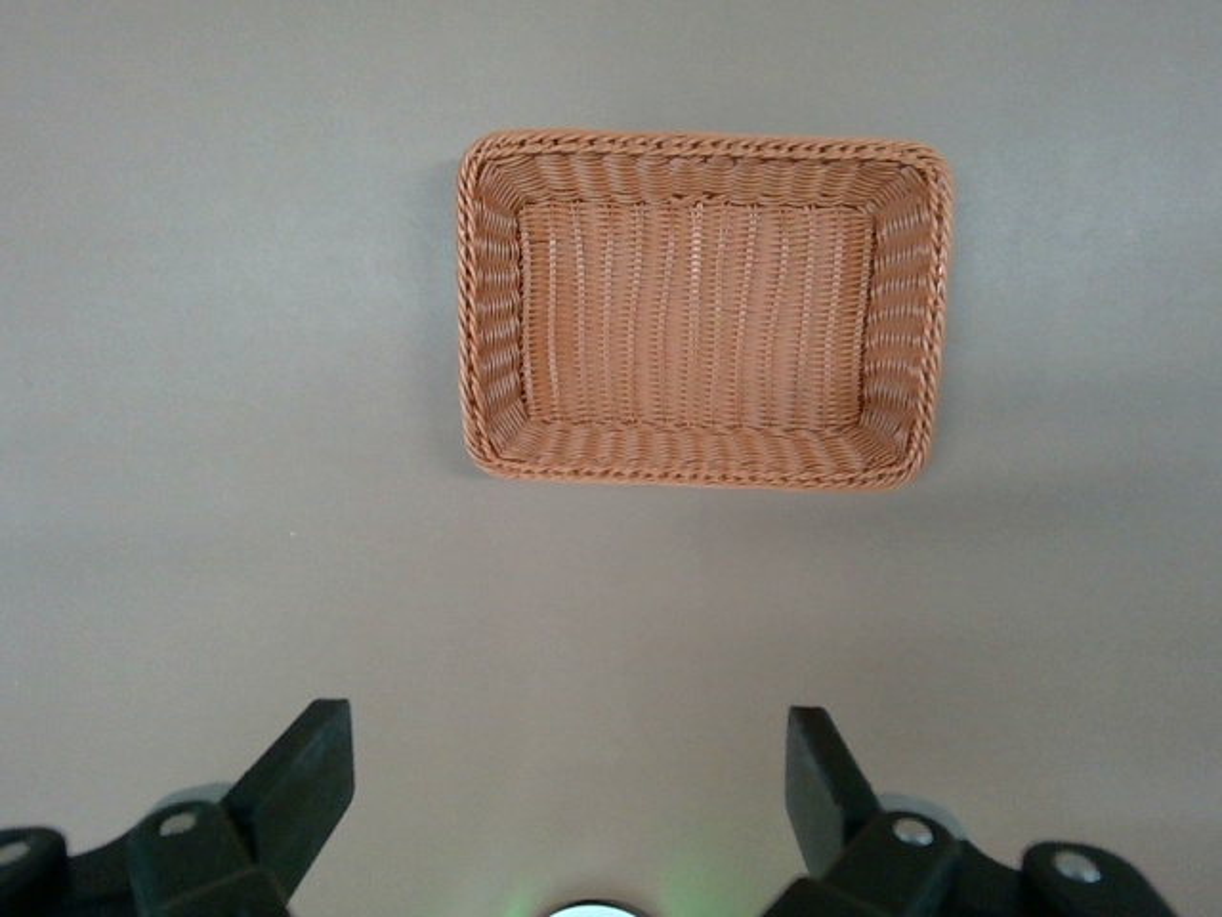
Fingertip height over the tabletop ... 45.8 centimetres.
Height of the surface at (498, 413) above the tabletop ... 3.1 centimetres.
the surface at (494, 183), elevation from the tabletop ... 4.3 centimetres.
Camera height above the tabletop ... 60.7 centimetres.
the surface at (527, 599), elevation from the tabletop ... 0.0 centimetres.
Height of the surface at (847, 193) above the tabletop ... 2.2 centimetres.
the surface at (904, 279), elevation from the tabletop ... 4.2 centimetres.
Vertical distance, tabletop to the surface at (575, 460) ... 5.0 centimetres.
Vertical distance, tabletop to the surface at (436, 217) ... 0.0 centimetres.
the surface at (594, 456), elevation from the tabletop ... 4.4 centimetres.
